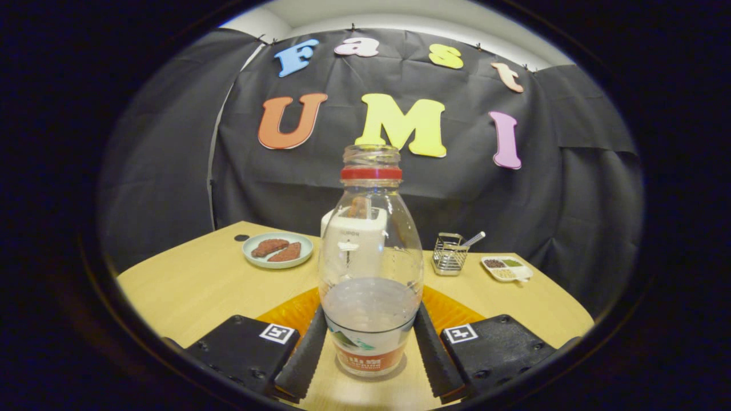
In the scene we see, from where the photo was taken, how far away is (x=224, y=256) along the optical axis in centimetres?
38.6

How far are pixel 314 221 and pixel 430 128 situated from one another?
610mm

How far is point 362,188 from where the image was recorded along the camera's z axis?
0.092 metres

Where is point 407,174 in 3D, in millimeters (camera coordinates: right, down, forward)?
(128, -151, 641)

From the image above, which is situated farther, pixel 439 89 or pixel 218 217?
pixel 218 217

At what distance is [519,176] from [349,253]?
851mm

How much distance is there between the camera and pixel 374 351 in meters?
0.090

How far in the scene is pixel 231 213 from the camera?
0.758 m

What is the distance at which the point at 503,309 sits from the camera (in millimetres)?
270

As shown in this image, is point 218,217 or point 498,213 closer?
point 498,213

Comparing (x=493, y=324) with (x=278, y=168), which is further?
(x=278, y=168)

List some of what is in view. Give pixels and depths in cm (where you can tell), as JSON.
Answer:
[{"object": "wooden table", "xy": [188, 285]}, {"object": "pale plate", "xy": [251, 254], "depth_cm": 39.9}, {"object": "white toaster", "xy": [337, 234], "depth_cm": 9.1}, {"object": "orange coaster", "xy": [285, 310], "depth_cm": 9.2}, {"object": "wire basket", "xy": [449, 254]}, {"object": "clear bottle", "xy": [370, 268]}]

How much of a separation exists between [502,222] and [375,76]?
2.977ft

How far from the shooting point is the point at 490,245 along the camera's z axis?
66.4 cm

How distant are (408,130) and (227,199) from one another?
3.033ft

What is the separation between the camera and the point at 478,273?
0.439 meters

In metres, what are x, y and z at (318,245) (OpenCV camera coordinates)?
(-0.160, 0.118, 0.552)

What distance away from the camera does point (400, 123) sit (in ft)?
2.073
